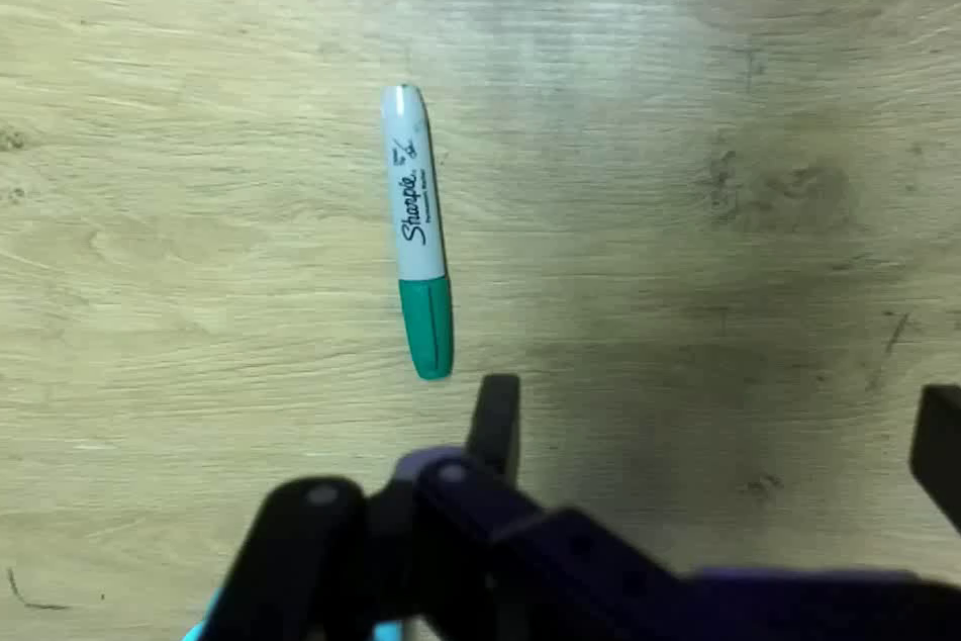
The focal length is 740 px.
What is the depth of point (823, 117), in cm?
33.3
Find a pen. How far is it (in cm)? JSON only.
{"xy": [407, 146], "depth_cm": 32.9}
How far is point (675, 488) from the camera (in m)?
0.401
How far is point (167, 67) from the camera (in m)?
0.329
